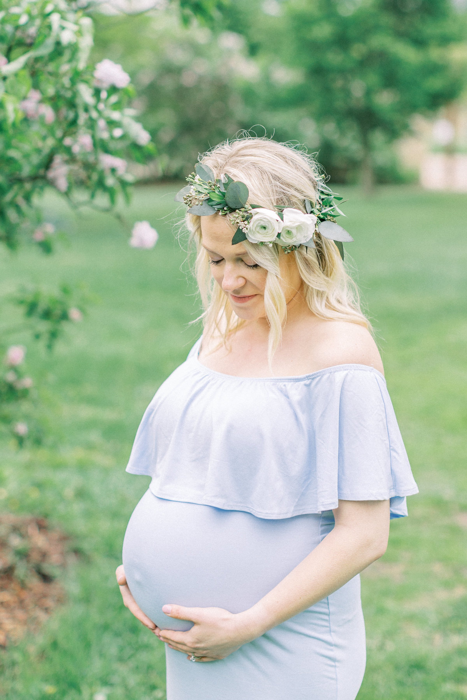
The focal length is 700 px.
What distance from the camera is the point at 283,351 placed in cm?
174

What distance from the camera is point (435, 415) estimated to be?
618 centimetres

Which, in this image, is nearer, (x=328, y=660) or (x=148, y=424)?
(x=328, y=660)

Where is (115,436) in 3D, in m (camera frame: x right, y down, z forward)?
(-0.95, 0.69, 5.66)

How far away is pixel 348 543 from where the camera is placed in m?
1.58

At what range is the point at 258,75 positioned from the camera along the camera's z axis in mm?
30594

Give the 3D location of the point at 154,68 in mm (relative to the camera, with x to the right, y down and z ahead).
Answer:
(-2831, -10078, 25141)

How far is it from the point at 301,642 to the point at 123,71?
6.36 feet

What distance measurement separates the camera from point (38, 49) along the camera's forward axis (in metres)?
2.12

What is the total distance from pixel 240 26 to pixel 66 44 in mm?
6124

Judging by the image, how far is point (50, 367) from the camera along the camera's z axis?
7.40 m

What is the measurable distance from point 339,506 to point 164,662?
1.92m

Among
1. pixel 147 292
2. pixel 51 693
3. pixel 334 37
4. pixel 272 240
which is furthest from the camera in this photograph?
pixel 334 37

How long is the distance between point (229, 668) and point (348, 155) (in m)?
33.2

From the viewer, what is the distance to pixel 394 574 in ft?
13.0

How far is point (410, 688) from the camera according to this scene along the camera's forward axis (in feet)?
9.77

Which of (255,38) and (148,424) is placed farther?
(255,38)

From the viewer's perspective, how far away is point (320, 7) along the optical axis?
83.3 ft

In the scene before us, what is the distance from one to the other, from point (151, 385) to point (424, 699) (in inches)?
176

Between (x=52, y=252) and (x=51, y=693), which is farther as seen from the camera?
(x=52, y=252)

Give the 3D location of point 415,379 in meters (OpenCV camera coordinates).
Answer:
(1.85, 0.30, 7.15)

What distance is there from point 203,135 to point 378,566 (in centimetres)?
2381

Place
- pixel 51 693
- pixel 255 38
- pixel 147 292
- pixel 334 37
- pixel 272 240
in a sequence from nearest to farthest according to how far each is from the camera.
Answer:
pixel 272 240, pixel 51 693, pixel 147 292, pixel 255 38, pixel 334 37
